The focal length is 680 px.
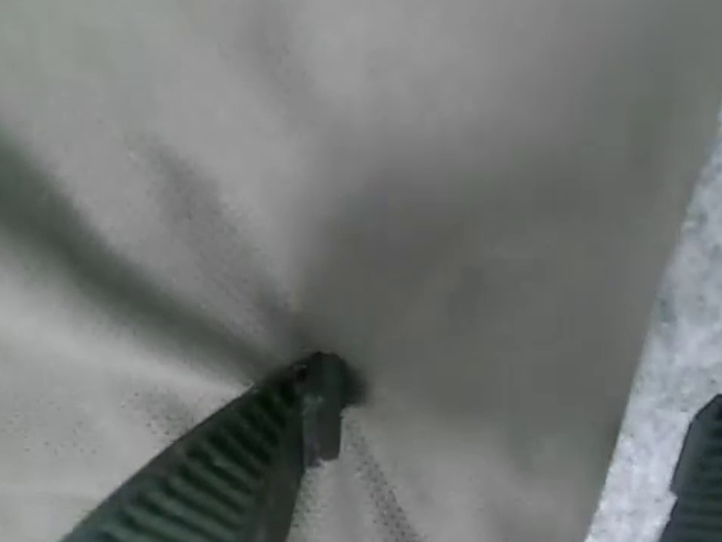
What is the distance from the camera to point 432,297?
12.8 cm

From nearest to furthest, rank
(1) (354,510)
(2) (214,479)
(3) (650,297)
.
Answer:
1. (2) (214,479)
2. (3) (650,297)
3. (1) (354,510)

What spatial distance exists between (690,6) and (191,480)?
98 mm

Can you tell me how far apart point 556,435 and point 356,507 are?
43mm

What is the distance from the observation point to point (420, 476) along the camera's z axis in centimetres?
14.0

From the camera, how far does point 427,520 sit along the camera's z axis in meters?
0.143

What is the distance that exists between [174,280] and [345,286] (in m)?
0.032

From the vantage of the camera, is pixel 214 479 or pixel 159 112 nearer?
pixel 214 479

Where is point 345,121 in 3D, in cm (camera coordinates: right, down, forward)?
(-0.3, -2.6, 11.8)

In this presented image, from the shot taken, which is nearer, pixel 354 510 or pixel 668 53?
pixel 668 53

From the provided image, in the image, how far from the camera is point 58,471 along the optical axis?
0.145m

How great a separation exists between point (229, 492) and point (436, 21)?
0.077 m

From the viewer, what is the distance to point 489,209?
0.391 ft

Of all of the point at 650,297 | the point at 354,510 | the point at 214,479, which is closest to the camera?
the point at 214,479

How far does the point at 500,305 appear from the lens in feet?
0.412

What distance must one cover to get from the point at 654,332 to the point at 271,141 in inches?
3.00

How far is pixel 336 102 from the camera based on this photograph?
11.7 centimetres

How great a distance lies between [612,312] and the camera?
0.121 m

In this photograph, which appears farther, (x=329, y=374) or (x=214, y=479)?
(x=329, y=374)

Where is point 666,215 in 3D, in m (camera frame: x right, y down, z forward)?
(0.051, -0.009, 0.112)

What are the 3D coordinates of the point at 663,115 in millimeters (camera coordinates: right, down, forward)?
(47, -24, 106)

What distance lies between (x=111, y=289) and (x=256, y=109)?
0.143 feet

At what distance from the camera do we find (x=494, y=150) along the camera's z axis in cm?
11.4
